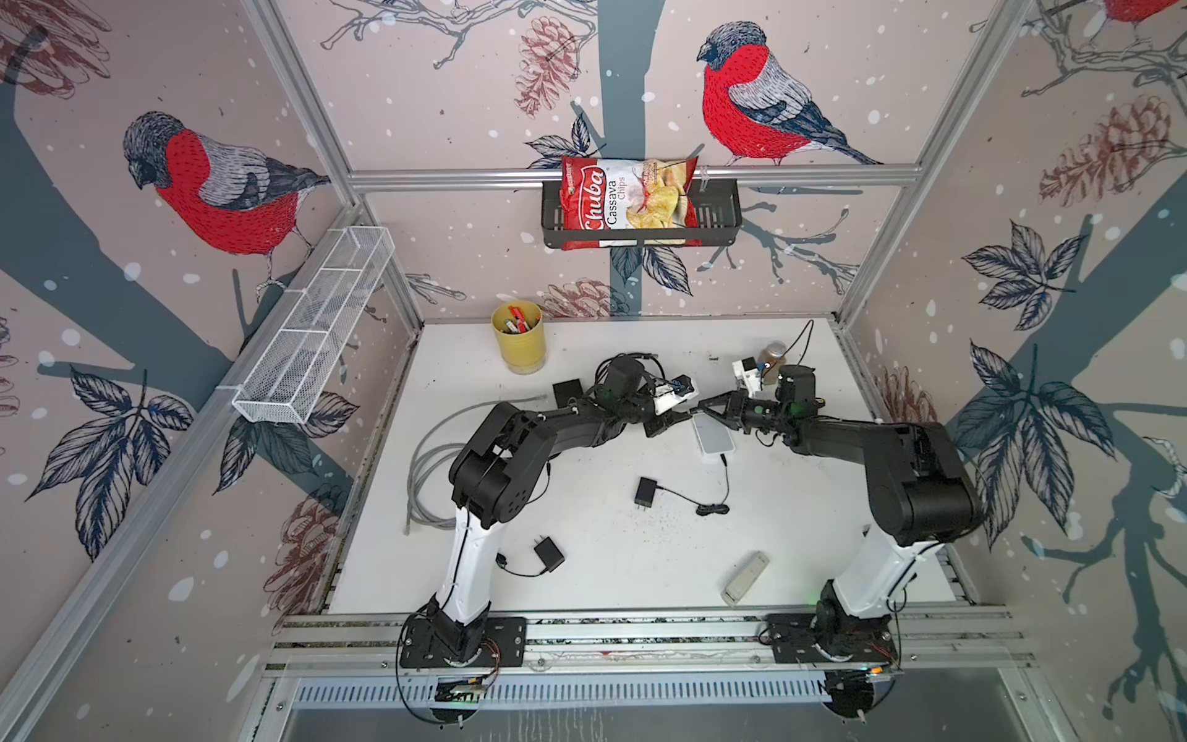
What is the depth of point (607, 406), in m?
0.798
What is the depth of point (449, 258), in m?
1.116
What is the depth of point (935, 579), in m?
0.818
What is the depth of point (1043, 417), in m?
0.699
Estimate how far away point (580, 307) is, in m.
1.251
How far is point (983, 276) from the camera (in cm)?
79.8
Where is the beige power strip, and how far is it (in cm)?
(753, 567), 79.0 cm
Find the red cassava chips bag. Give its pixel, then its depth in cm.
(595, 193), 88.8 cm
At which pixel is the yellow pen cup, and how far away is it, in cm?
(520, 334), 100.3 cm
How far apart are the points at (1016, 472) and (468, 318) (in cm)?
122.2
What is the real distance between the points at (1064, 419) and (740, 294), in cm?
69.3
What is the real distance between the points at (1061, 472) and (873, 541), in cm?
36.2
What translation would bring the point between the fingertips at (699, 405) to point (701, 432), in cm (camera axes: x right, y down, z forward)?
1.5, 6.4, 4.6
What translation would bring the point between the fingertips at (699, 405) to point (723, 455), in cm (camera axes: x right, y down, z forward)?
5.5, 10.9, 2.3
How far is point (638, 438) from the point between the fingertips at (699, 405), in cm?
15.2
